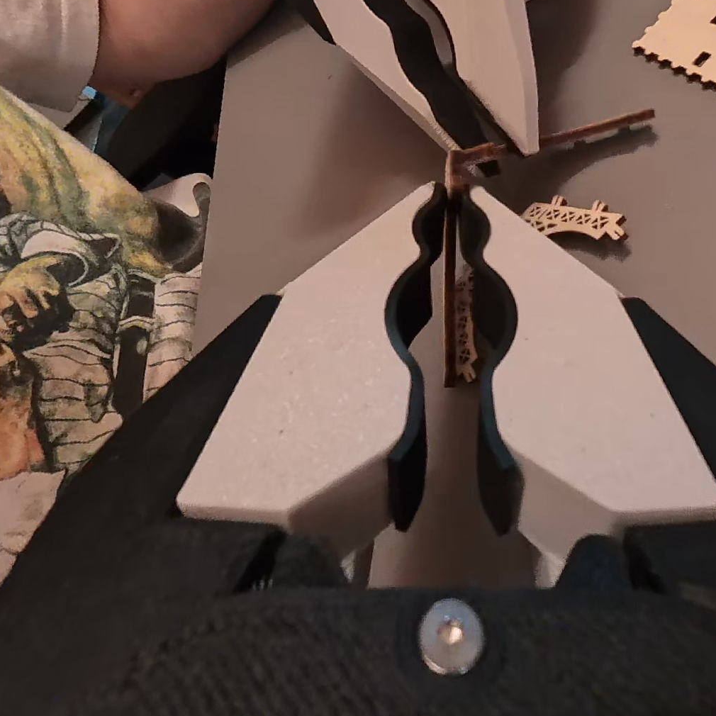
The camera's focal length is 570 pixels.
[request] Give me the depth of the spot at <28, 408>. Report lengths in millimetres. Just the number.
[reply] 291
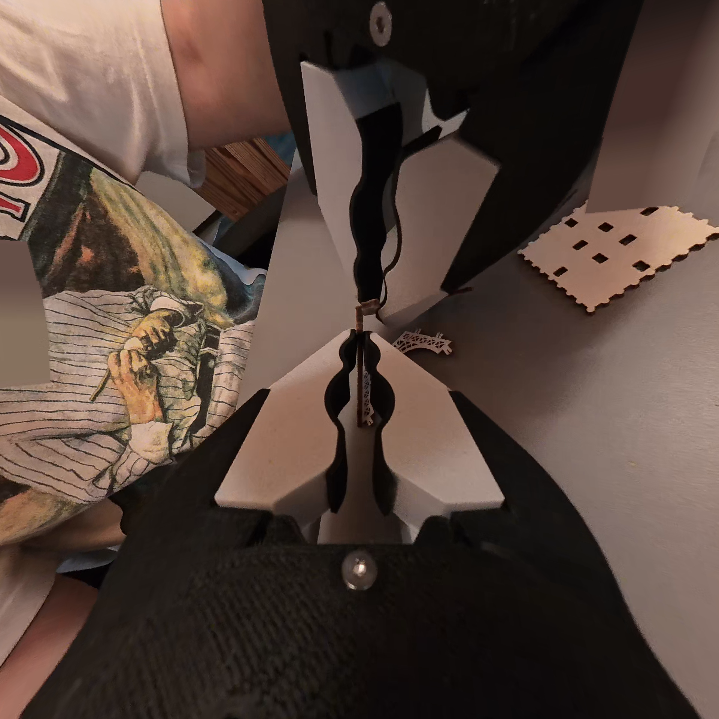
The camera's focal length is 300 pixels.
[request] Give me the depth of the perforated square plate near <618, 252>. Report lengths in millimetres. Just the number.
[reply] 120
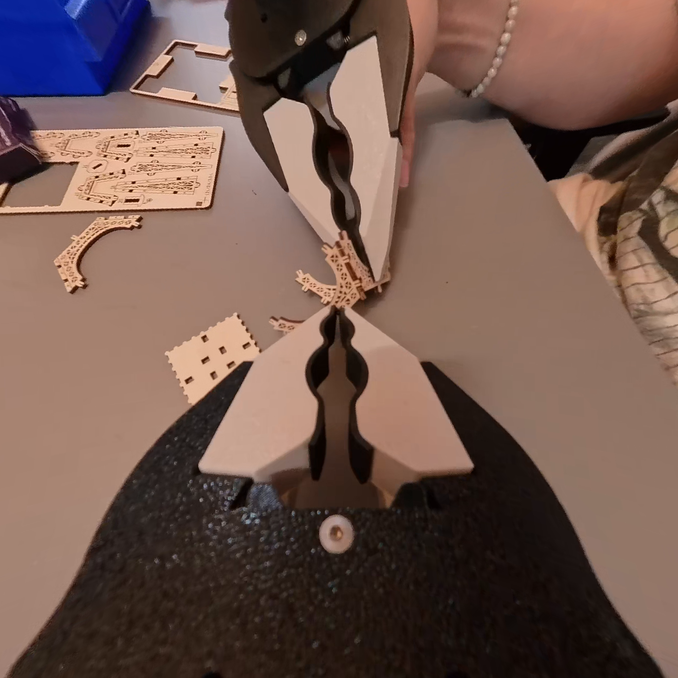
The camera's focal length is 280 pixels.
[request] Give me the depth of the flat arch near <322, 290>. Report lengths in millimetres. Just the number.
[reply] 175
